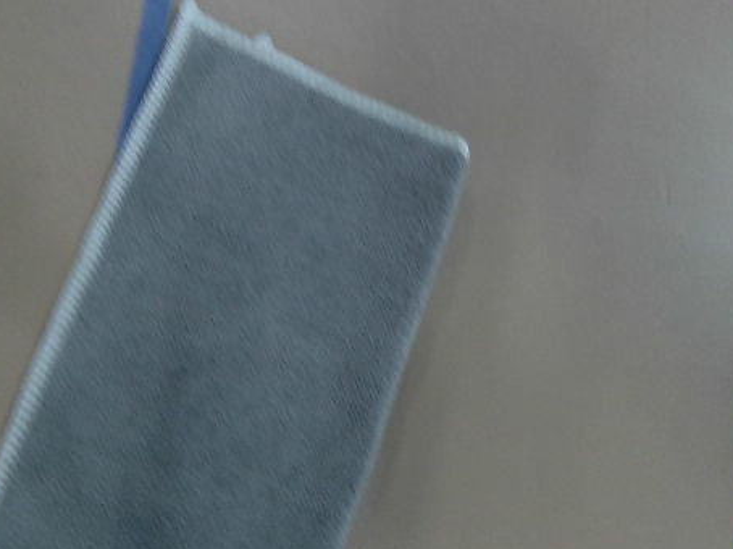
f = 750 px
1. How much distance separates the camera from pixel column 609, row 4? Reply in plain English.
Depth: 0.395 metres.
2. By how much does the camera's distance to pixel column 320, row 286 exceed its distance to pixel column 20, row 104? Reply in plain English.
By about 0.061 metres.
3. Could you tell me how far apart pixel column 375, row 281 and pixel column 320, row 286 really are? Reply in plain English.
The distance is about 0.028 metres.
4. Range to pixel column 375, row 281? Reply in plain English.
Roughly 0.316 metres.
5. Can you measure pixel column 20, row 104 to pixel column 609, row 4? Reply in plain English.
Somewhere around 0.299 metres.
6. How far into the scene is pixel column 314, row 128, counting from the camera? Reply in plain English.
About 0.295 metres from the camera.
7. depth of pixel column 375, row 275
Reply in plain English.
Looks like 0.316 metres.
